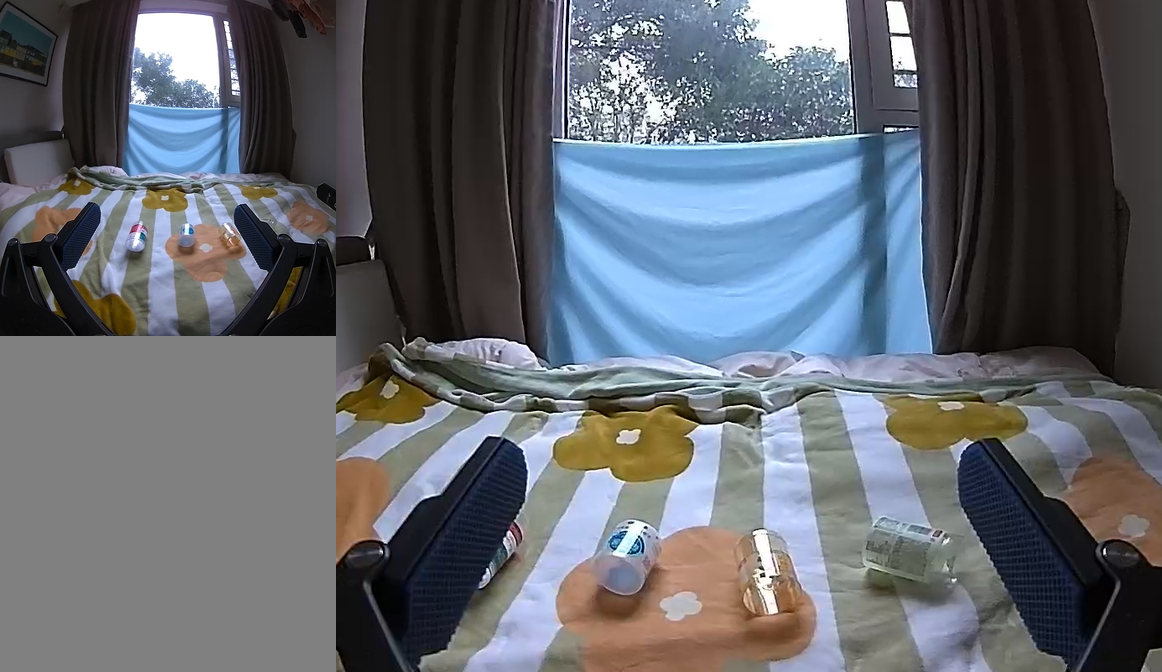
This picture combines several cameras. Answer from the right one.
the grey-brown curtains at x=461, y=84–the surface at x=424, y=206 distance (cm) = 34.8
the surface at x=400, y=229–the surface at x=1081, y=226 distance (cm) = 186.5
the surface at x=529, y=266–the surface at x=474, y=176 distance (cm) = 27.8
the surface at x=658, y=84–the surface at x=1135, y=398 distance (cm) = 138.3
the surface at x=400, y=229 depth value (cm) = 115.8
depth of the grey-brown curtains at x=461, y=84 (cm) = 104.7
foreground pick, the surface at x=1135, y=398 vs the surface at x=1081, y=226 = surface at x=1135, y=398
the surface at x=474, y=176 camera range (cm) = 110.5
